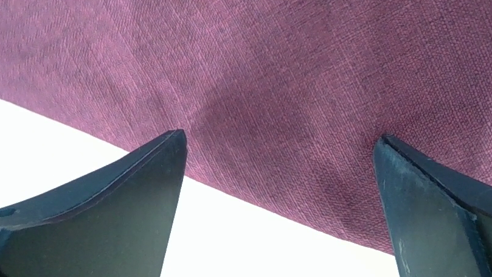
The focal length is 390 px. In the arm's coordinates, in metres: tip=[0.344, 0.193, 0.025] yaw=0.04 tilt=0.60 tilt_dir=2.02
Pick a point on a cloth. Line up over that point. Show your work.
Cloth: at (291, 17)
Going straight down, the gripper lands at: (287, 131)
Gap right in the image ≈ 0.002 m
Gap up in the image ≈ 0.045 m
Image right, in the arm's axes = (cos(yaw), sin(yaw)) = (cos(0.04), sin(0.04)) = (0.999, 0.040)
Image up, in the arm's axes = (-sin(yaw), cos(yaw)) = (-0.040, 0.999)
Move = gap right × image right + gap up × image up = 0.002 × (0.999, 0.040) + 0.045 × (-0.040, 0.999) = (0.000, 0.045) m
Target = tip + move = (0.344, 0.193) + (0.000, 0.045) = (0.344, 0.238) m
Distance to move = √(0.000² + 0.045²) = 0.045 m
Lined up to begin with (within 0.02 m)? 0.045 ≥ 0.02, so no
